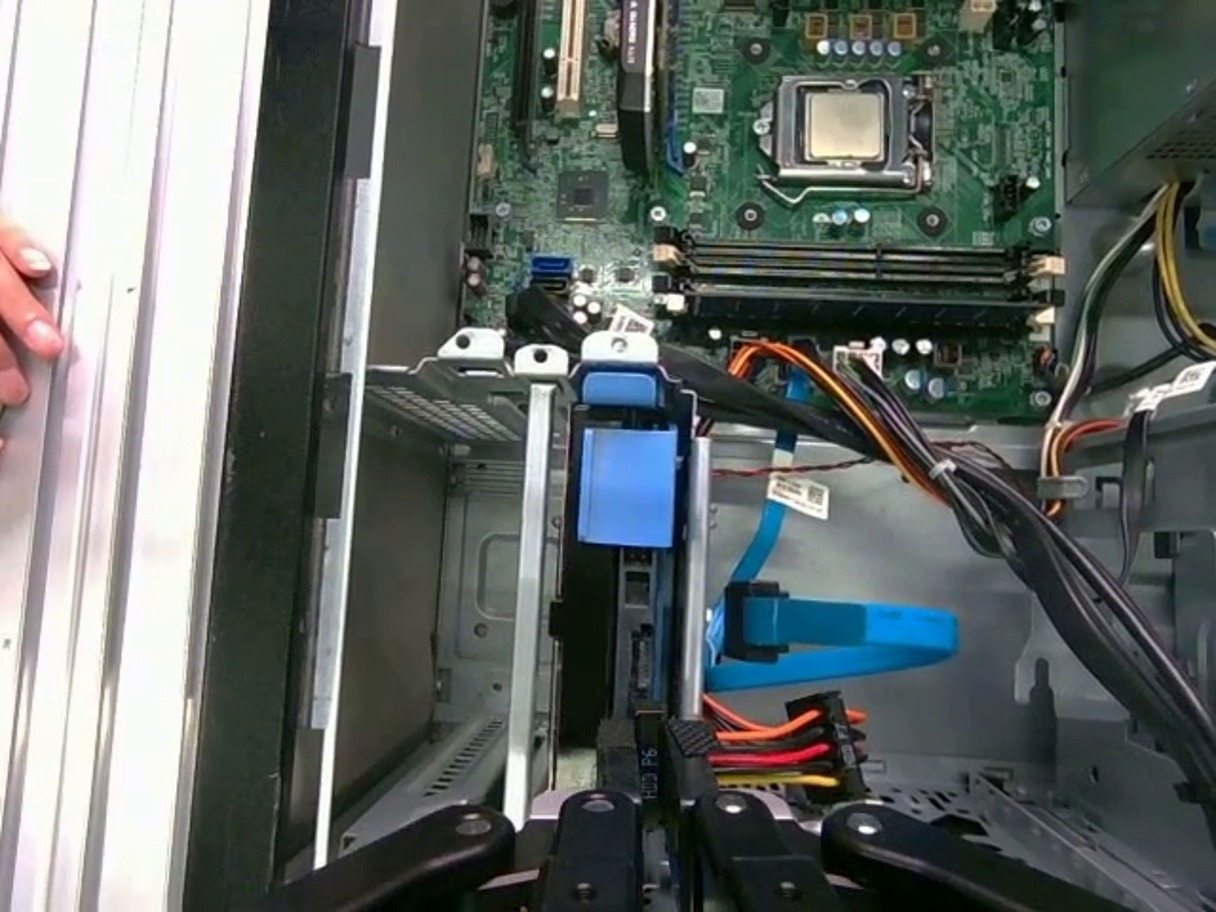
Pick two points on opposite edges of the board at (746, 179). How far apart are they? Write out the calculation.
Physical size ≈ 24.5 cm
Endpoints: (474, 179), (1053, 179)
Size in the image = 1053 − 474 = 579 px
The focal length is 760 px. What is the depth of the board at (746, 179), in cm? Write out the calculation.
Distance = focal length × physical size / size in the image = 760 × 24.5 / 579 = 32.2 cm
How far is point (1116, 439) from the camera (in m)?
0.253
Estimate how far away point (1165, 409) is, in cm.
23.1
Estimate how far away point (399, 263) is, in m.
0.237
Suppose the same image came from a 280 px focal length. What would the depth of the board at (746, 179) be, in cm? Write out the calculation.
Distance = focal length × physical size / size in the image = 280 × 24.5 / 579 = 11.8 cm
